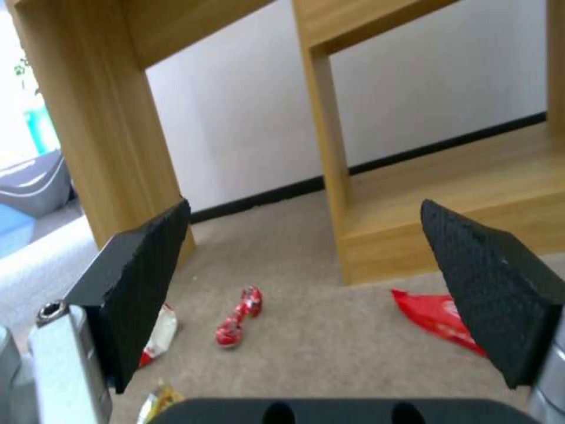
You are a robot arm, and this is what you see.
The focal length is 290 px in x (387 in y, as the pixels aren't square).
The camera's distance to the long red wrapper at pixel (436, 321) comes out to 19 inches.
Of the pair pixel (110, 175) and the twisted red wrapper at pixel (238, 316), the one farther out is pixel (110, 175).
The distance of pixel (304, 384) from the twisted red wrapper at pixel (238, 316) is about 9 inches.
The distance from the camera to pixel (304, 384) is 19 inches.
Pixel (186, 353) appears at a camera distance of 24 inches.
